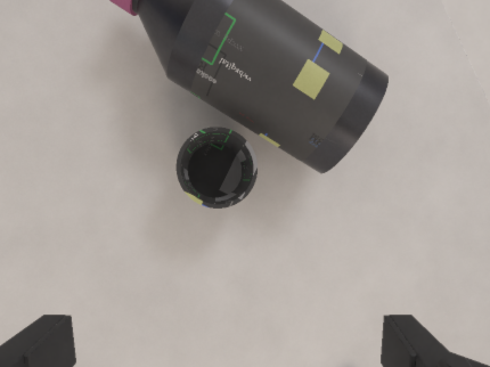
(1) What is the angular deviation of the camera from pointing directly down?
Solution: Around 7°.
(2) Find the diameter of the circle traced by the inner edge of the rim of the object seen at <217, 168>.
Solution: Around 4.1 cm.
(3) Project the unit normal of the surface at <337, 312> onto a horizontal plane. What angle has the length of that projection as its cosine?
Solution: Around 90°.
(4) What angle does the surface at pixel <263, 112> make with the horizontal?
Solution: Around 53°.
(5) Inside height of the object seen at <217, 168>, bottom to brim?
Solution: Around 3.6 cm.
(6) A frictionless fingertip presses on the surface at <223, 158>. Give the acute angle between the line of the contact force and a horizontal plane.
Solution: Around 90°.
